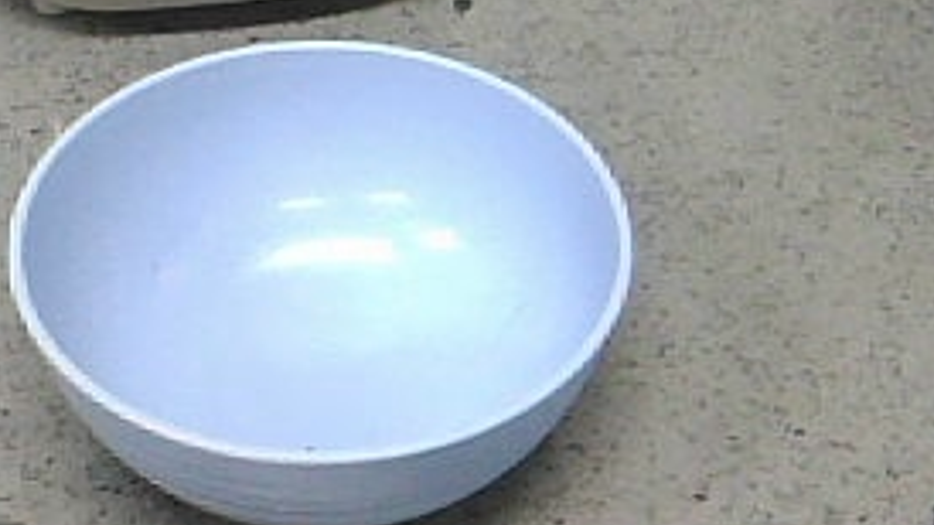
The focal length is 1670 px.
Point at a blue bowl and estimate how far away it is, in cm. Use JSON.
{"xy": [318, 274], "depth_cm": 40.8}
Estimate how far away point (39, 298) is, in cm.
34.6
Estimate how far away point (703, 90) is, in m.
0.49
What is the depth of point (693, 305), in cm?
42.5
